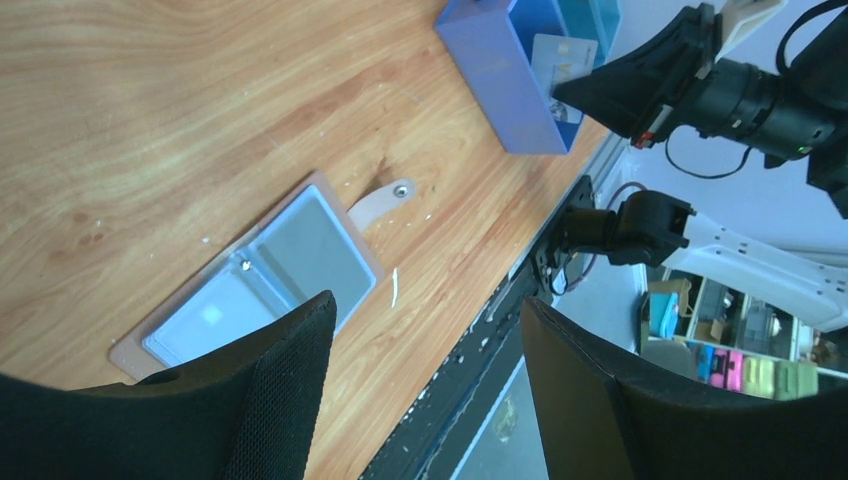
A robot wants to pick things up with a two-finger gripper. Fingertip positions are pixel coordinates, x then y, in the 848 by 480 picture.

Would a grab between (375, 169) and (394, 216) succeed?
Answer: Yes

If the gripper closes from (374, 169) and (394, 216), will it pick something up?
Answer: Yes

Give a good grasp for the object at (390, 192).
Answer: [[369, 175], [392, 218]]

